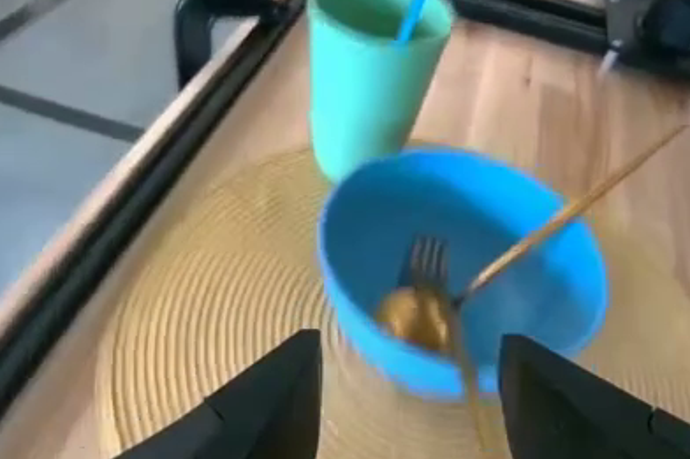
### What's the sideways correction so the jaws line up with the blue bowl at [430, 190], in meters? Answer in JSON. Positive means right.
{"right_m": 0.025}

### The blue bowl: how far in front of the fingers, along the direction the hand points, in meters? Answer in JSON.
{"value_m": 0.249}

